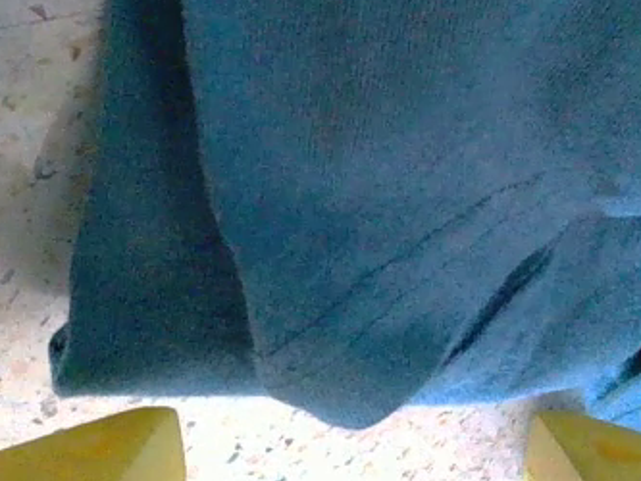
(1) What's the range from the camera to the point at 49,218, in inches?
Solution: 3.9
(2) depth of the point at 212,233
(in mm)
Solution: 105
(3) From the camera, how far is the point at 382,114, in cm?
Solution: 9.8
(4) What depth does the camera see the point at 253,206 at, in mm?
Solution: 100
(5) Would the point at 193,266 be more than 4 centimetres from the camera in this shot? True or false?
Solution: True
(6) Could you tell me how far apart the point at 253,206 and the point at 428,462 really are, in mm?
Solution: 135
